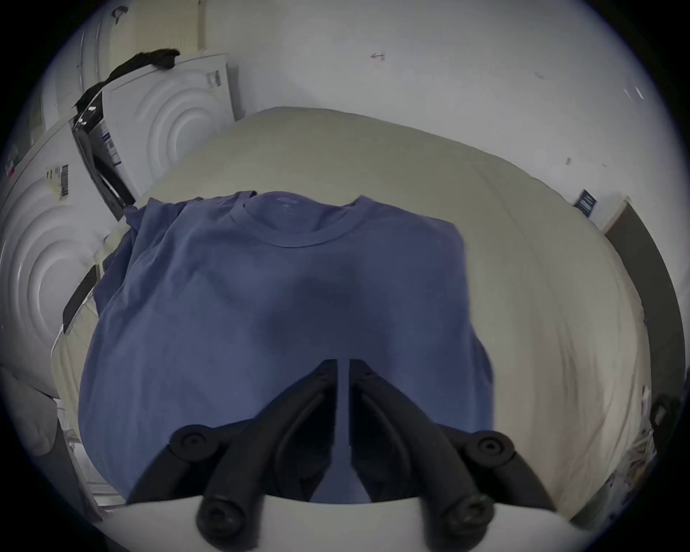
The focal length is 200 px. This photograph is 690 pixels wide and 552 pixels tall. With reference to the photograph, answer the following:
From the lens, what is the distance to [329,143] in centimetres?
37.6

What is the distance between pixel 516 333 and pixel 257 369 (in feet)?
0.879

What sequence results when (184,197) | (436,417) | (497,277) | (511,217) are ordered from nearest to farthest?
(436,417)
(497,277)
(184,197)
(511,217)

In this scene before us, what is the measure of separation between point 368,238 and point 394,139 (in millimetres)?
395

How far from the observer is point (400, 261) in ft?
0.662

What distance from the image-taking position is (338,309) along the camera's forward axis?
17.2 centimetres

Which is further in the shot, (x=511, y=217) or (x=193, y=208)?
(x=511, y=217)

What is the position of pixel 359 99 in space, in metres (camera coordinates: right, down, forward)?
(0.057, -0.704, 0.608)

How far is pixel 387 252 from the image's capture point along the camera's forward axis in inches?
8.13

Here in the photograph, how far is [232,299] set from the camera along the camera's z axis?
6.67 inches

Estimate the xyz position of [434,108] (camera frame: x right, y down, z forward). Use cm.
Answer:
(34.6, -65.3, 56.2)

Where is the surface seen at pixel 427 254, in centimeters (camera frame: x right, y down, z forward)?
(8.9, -2.5, 21.0)

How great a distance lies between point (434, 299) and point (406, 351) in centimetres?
6.1

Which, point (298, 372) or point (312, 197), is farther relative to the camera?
point (312, 197)

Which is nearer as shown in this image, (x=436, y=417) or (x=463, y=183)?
(x=436, y=417)

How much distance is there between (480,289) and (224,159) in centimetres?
49.8

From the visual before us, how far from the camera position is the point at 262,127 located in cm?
43.8

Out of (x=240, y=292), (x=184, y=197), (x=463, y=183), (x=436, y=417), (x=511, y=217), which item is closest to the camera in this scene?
(x=436, y=417)

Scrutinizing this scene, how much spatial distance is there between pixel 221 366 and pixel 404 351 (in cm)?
15.2

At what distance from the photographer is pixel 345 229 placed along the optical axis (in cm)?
21.9

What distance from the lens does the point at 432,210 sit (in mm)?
271

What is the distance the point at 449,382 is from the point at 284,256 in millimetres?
193

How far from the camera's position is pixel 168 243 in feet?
0.620
